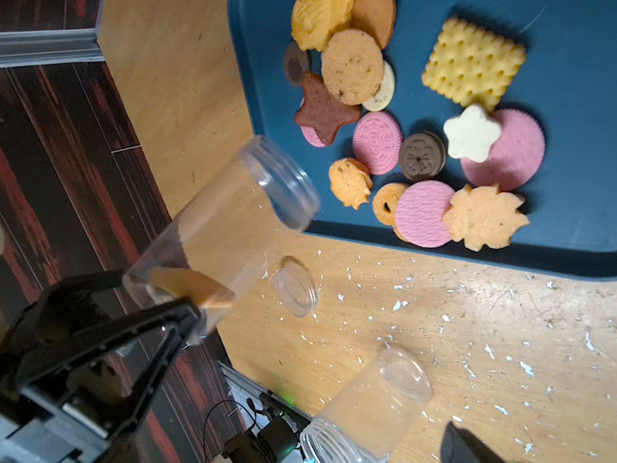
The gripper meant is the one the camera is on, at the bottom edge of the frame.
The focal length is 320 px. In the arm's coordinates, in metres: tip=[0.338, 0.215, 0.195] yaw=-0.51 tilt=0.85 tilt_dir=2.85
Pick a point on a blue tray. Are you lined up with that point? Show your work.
Blue tray: pixel (613, 84)
Going straight down, the gripper lands at: (510, 237)
Offset right in the image ≈ 0.012 m
Offset up in the image ≈ 0.077 m
Image right, in the arm's axes = (cos(yaw), sin(yaw)) = (cos(-0.51), sin(-0.51)) = (0.873, -0.488)
Image up, in the arm's axes = (-sin(yaw), cos(yaw)) = (0.488, 0.873)
Move = offset right × image right + offset up × image up = 0.012 × (0.873, -0.488) + 0.077 × (0.488, 0.873) = (0.048, 0.061) m
Goal = tip + move = (0.338, 0.215) + (0.048, 0.061) = (0.386, 0.276) m
Distance to move = √(0.048² + 0.061²) = 0.078 m
Lined up (within 0.02 m)? 0.078 ≥ 0.02, so no
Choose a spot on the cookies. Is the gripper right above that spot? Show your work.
Cookies: pixel (416, 148)
Going straight down, the gripper lands at: (510, 237)
Offset right in the image ≈ -0.070 m
Offset up in the image ≈ 0.033 m
Image right, in the arm's axes = (cos(yaw), sin(yaw)) = (cos(-0.51), sin(-0.51)) = (0.873, -0.488)
Image up, in the arm's axes = (-sin(yaw), cos(yaw)) = (0.488, 0.873)
Move = offset right × image right + offset up × image up = -0.070 × (0.873, -0.488) + 0.033 × (0.488, 0.873) = (-0.045, 0.063) m
Goal = tip + move = (0.338, 0.215) + (-0.045, 0.063) = (0.293, 0.278) m
Distance to move = √((-0.045)² + 0.063²) = 0.077 m
Lined up (within 0.02 m)? 0.077 ≥ 0.02, so no
